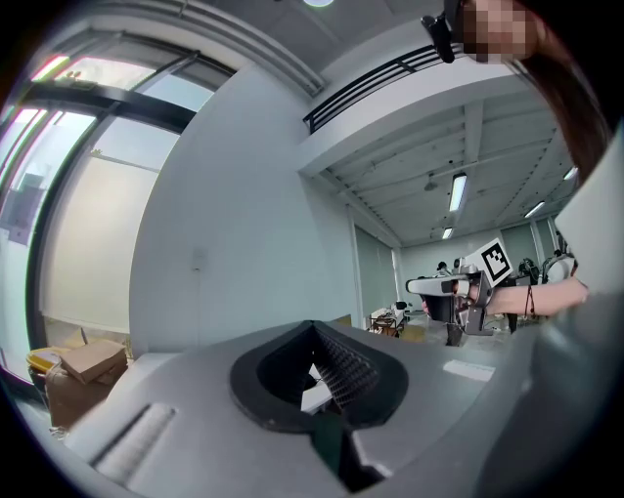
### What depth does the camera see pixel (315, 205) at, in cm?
about 174 centimetres

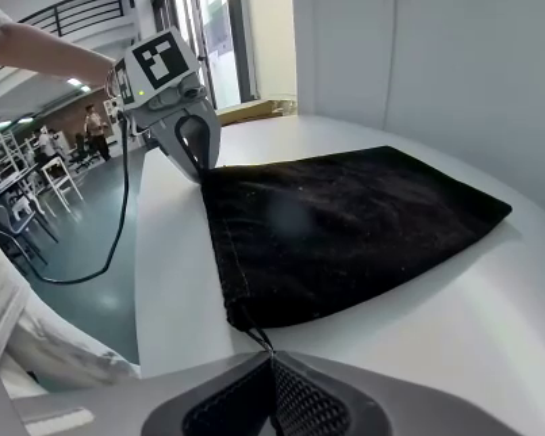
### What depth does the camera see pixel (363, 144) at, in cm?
about 42 centimetres

